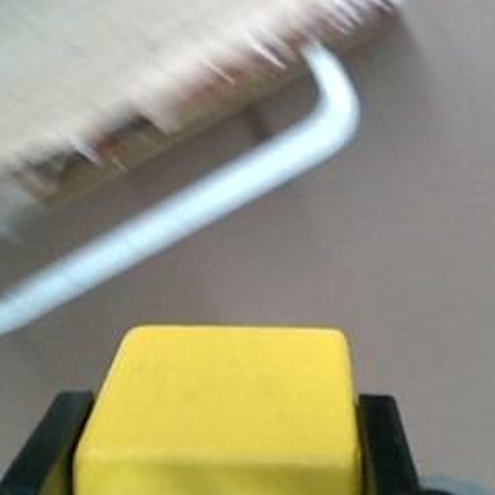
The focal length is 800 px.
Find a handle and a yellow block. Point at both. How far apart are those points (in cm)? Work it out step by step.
Handle: at (3, 315), depth ~ 39.8 cm
Yellow block: at (220, 446), depth ~ 13.2 cm
Difference across the image ~ 13.4 cm
Depth difference = 39.8 - 13.2 = 26.6 cm
Straight-line distance = sqrt(difference across the image**2 + depth difference**2) = sqrt(13.4**2 + 26.6**2) = 29.8 cm
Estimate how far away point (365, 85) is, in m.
0.430
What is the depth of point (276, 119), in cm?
42.8
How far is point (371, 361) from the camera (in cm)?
43.8
